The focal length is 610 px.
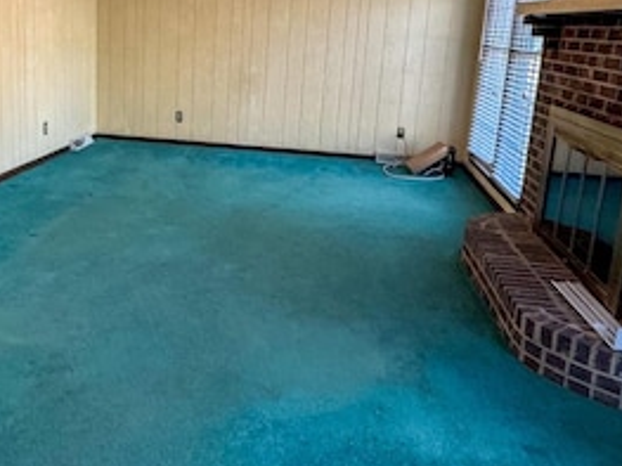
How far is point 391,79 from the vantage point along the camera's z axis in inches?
239

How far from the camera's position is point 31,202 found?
4.17m

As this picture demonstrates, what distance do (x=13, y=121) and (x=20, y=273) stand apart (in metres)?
2.14

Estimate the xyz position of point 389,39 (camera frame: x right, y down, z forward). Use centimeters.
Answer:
(72, -193, 592)

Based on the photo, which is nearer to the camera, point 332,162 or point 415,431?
point 415,431

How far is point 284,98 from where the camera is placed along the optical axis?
6156mm

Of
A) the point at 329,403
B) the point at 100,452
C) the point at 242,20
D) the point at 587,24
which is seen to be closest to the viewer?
the point at 100,452

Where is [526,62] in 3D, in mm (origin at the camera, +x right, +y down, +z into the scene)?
(1501, -1259, 4515)

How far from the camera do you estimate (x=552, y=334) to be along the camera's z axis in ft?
8.67

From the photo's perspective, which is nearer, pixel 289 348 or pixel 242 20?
pixel 289 348

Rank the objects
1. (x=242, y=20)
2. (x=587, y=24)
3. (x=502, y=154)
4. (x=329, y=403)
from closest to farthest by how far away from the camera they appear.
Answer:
(x=329, y=403) → (x=587, y=24) → (x=502, y=154) → (x=242, y=20)

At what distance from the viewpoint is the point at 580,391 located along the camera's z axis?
262cm

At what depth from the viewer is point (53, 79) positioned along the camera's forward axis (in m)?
5.22

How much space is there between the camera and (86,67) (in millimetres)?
5872

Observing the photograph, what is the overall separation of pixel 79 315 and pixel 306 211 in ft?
6.88

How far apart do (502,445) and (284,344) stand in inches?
35.8

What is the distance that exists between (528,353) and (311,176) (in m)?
3.07

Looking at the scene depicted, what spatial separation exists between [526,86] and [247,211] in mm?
2174

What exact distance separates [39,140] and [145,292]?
2.88 meters

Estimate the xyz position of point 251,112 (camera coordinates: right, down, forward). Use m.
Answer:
(-0.65, -1.29, 6.23)

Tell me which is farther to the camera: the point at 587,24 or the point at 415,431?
the point at 587,24

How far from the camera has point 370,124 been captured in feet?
20.4

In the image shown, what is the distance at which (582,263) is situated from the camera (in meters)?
3.11
